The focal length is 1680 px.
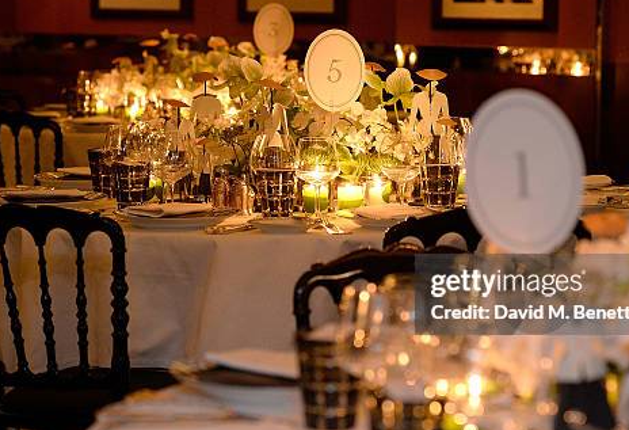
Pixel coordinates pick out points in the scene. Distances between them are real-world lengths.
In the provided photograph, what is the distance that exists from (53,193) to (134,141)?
0.34m

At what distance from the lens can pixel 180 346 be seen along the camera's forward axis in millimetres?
4971

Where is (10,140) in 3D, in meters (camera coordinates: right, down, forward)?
(-1.54, -0.38, 8.52)

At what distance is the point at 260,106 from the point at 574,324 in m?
2.78

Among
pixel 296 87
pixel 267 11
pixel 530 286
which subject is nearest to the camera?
pixel 530 286

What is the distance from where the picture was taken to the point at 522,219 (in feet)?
7.29

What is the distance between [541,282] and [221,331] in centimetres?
206

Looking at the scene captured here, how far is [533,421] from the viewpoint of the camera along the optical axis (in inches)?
86.4

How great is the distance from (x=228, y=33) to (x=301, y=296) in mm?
9055

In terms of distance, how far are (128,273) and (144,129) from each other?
2.31 ft

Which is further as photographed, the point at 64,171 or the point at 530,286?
the point at 64,171

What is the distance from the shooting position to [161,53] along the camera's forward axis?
12110 mm

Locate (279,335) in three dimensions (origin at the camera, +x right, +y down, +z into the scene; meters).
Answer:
(-0.10, 0.35, 4.83)

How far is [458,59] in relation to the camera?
415 inches

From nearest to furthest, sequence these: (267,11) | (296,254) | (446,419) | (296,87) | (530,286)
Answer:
(446,419)
(530,286)
(296,254)
(296,87)
(267,11)

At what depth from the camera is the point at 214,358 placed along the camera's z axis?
2.53m

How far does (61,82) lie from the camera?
1221 cm

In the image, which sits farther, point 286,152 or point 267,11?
point 267,11

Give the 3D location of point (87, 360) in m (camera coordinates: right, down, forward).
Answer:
(-0.59, 0.38, 4.42)

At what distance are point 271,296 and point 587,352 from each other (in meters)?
2.67

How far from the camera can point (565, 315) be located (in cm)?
273

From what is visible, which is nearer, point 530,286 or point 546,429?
point 546,429

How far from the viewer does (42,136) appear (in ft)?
28.5
